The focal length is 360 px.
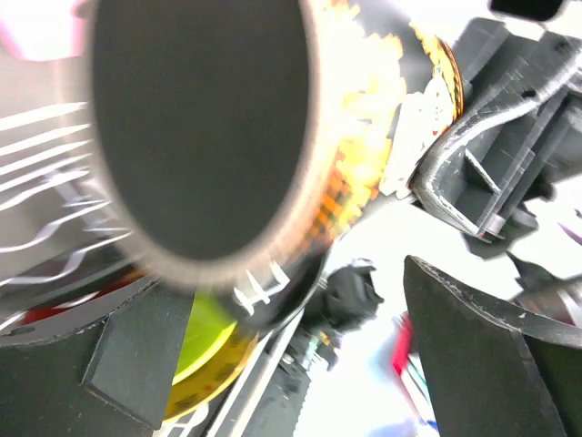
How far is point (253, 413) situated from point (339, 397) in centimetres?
20.1

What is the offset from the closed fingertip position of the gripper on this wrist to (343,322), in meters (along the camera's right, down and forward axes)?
(0.065, 0.125, 0.344)

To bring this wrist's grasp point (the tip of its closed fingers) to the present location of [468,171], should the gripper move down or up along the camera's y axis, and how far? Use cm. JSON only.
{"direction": "up", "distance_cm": 4.1}

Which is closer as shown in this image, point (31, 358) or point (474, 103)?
point (31, 358)

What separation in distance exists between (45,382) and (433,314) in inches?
4.07

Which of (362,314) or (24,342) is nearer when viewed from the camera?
(24,342)

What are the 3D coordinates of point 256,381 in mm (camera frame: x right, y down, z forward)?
(-49, 206, 451)

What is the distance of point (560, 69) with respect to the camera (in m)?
0.155

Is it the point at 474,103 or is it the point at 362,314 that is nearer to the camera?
the point at 474,103

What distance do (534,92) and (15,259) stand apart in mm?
413

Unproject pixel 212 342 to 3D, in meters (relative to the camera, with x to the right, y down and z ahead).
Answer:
(-0.068, 0.101, 0.290)

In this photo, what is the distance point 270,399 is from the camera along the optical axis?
18.66 inches

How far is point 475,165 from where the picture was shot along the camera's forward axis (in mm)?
156

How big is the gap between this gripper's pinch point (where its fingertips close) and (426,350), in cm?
5.8

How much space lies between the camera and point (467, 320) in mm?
90

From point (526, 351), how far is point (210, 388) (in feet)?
0.926

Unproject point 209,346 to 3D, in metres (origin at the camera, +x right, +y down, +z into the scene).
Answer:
(-0.070, 0.103, 0.287)

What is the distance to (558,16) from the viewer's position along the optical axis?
182 mm

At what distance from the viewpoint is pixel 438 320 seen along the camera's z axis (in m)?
0.110

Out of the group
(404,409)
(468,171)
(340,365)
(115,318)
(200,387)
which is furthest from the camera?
(404,409)

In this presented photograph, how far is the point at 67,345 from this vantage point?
6.9 cm

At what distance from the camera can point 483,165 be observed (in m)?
0.169

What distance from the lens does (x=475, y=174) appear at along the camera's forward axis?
0.161 metres

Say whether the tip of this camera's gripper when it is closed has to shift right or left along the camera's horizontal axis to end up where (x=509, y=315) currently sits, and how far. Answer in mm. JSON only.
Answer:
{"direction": "right", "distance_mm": 50}

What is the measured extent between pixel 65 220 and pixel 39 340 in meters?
0.366

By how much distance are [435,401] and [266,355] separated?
41.2 cm

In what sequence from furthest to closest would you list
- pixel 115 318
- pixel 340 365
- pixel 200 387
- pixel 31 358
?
pixel 340 365
pixel 200 387
pixel 115 318
pixel 31 358
